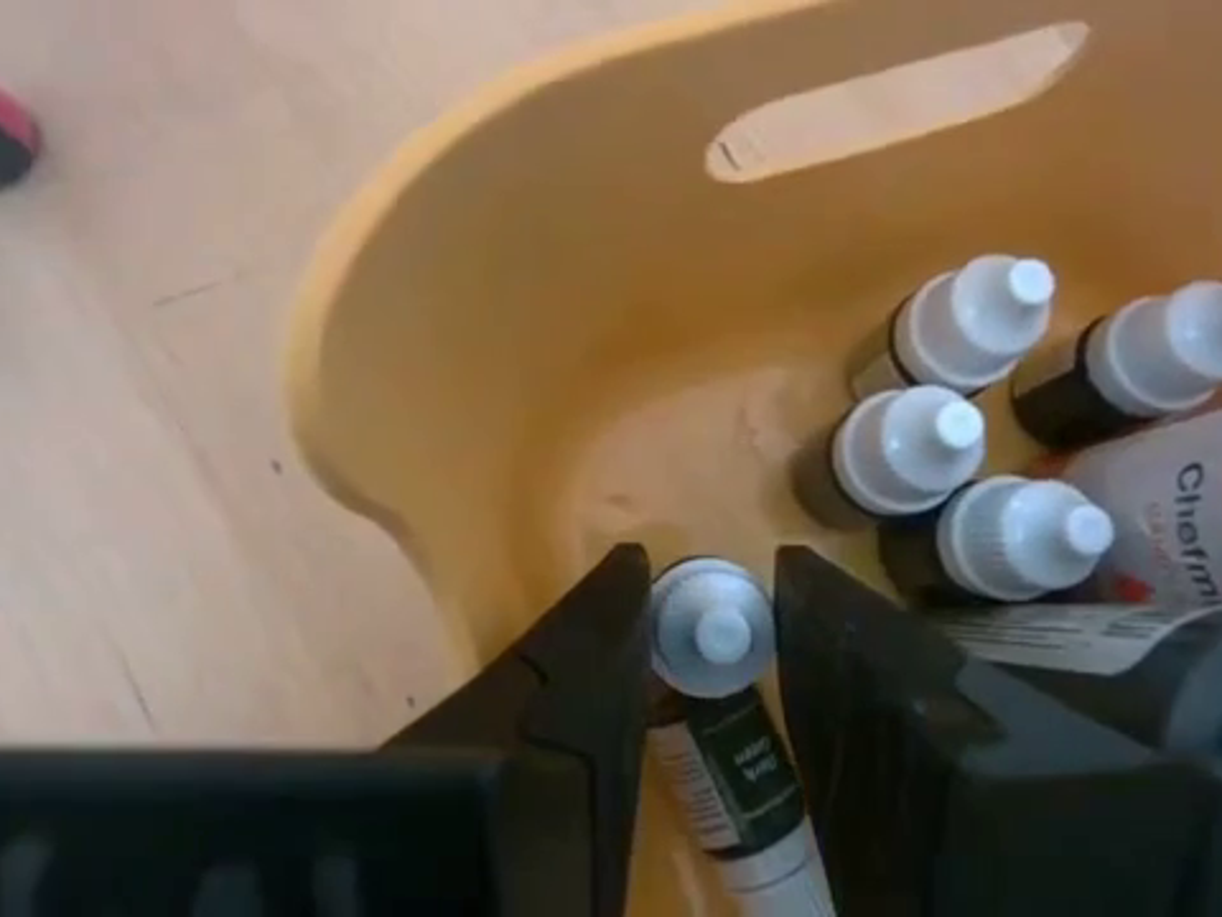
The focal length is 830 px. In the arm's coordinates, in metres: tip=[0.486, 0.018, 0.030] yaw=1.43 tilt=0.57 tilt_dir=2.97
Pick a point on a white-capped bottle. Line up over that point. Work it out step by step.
White-capped bottle: pixel (1154, 357)
Spot straight below the gripper: (723, 602)
Gap right in the image ≈ 0.063 m
Gap up in the image ≈ 0.034 m
Image right, in the arm's axes = (cos(yaw), sin(yaw)) = (cos(1.43), sin(1.43)) = (0.140, 0.990)
Image up, in the arm's axes = (-sin(yaw), cos(yaw)) = (-0.990, 0.140)
Move = gap right × image right + gap up × image up = 0.063 × (0.140, 0.990) + 0.034 × (-0.990, 0.140) = (-0.025, 0.067) m
Target = tip + move = (0.486, 0.018) + (-0.025, 0.067) = (0.461, 0.085) m
Length of the move = √((-0.025)² + 0.067²) = 0.072 m
Lined up to begin with (within 0.02 m)? 0.072 ≥ 0.02, so no
